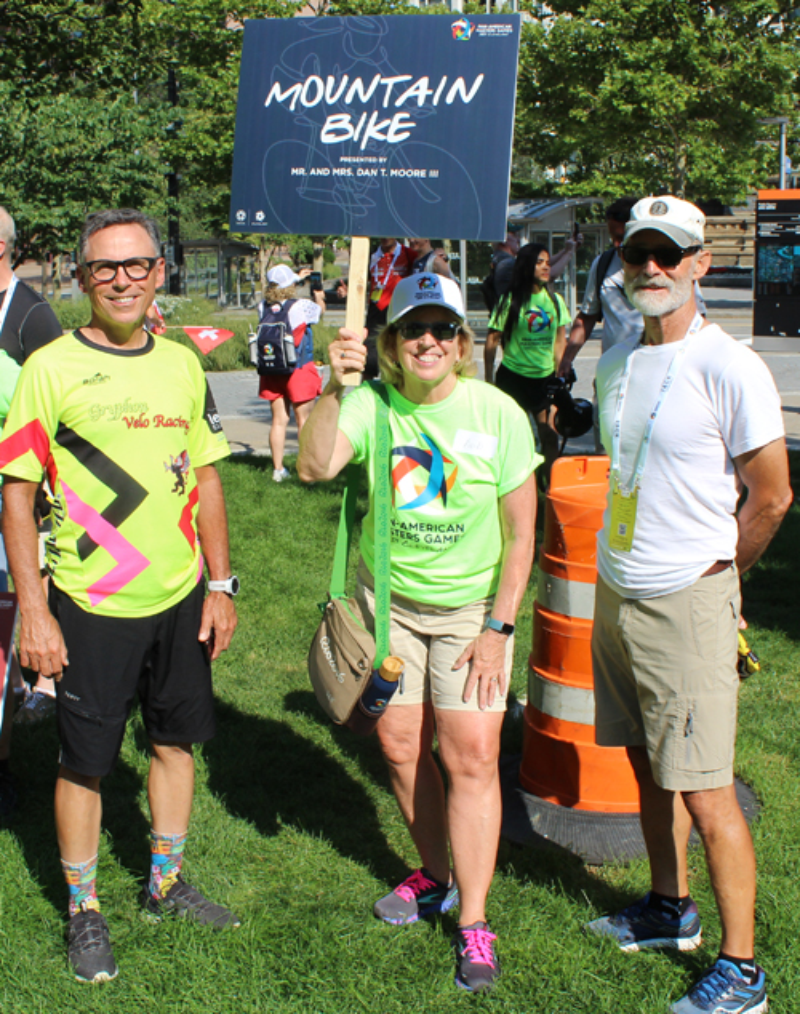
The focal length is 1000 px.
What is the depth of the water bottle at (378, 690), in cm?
298.0
